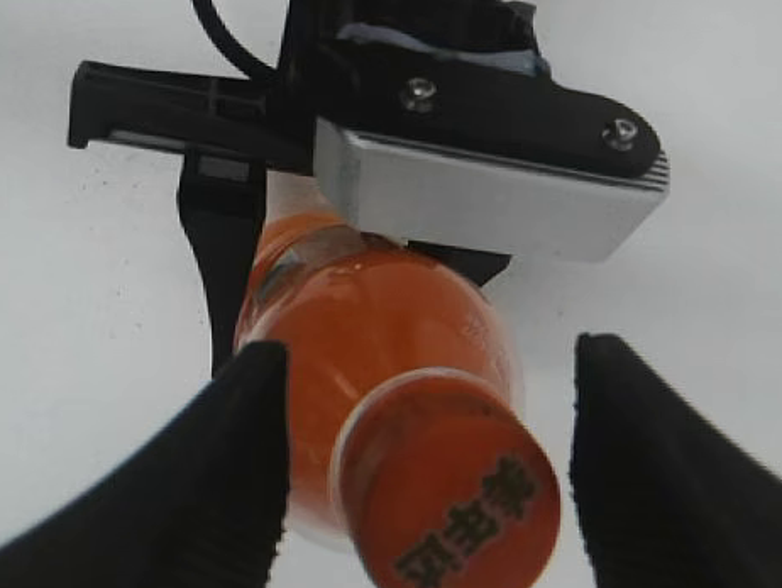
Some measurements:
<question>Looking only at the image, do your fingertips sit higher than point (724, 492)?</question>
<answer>Yes.</answer>
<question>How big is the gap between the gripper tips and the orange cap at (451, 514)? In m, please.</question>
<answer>0.016 m.</answer>
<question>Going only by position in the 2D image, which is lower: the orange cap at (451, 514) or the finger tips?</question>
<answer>The orange cap at (451, 514).</answer>
